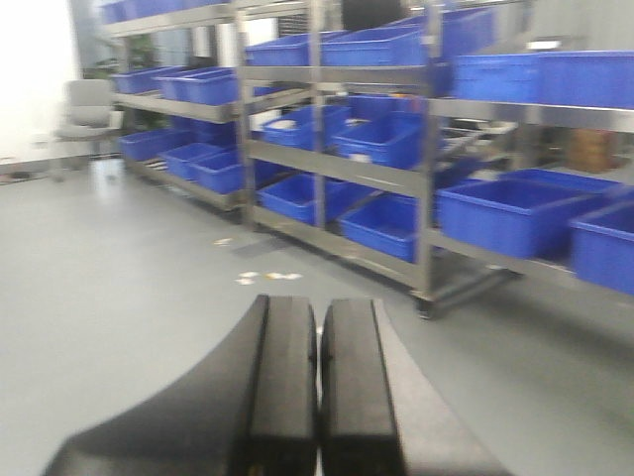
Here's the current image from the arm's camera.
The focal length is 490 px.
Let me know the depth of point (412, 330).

about 191 centimetres

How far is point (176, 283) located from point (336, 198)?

about 90 centimetres

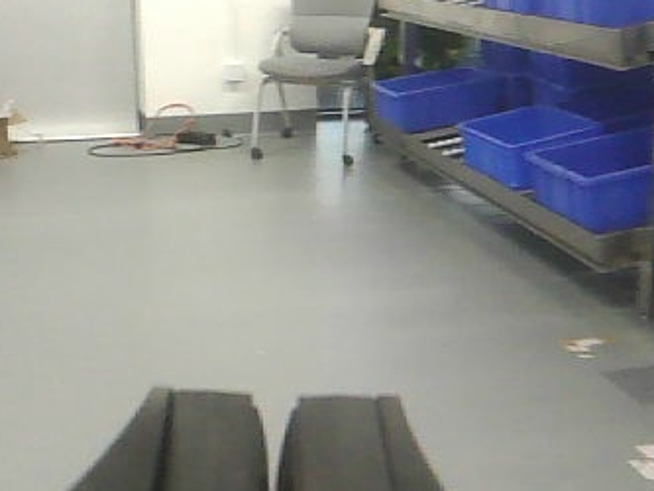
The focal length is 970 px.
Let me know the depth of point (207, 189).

about 376 centimetres

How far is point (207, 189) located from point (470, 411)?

about 192 centimetres

